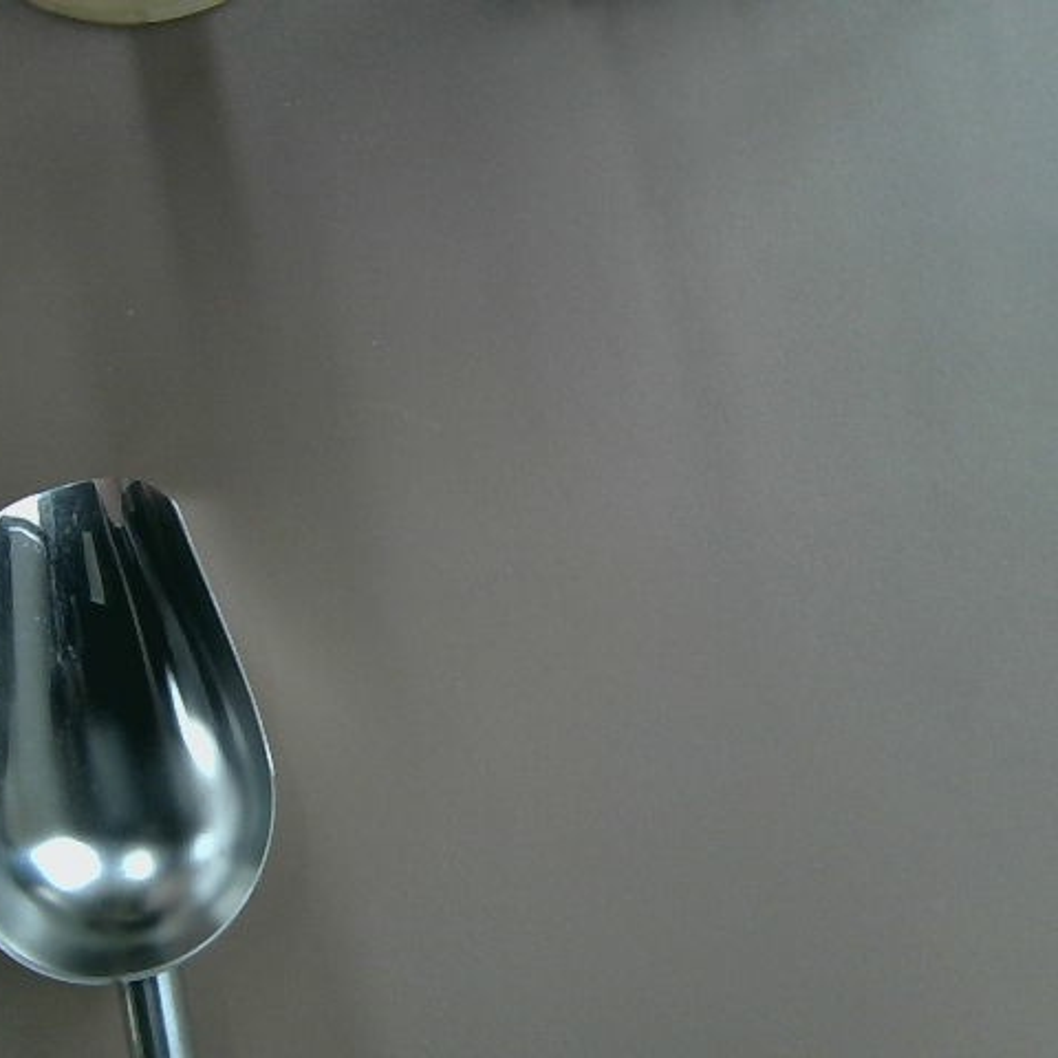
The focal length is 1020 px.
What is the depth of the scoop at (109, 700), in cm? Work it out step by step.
Real size: about 14.9 cm
Edge pixels: (109, 481), (109, 984)
Size in the image = 984 - 481 = 503 px
Depth = focal length * real size / size in the image = 1020 * 14.9 / 503 = 30.2 cm
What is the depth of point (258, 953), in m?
0.337
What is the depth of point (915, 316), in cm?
33.1
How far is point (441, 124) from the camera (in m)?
0.329
